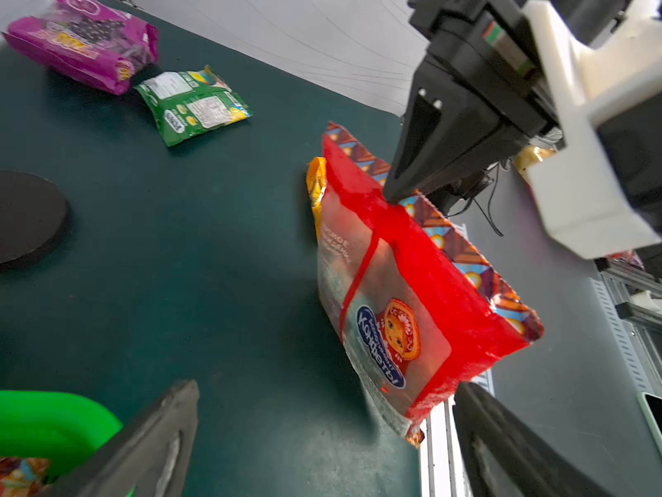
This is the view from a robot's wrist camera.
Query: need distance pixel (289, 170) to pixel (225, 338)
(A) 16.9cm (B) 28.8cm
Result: (B)
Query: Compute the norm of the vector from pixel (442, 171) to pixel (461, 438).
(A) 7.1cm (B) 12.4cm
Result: (B)
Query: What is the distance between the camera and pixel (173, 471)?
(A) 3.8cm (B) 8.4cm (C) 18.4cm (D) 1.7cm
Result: (B)
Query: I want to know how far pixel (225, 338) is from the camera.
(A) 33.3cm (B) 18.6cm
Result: (A)
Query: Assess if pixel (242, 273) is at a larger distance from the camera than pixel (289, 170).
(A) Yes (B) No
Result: (B)
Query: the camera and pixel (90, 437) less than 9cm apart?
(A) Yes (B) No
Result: (B)
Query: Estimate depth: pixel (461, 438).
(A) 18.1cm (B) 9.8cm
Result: (B)
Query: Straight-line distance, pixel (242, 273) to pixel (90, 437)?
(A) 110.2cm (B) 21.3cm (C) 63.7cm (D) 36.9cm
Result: (B)
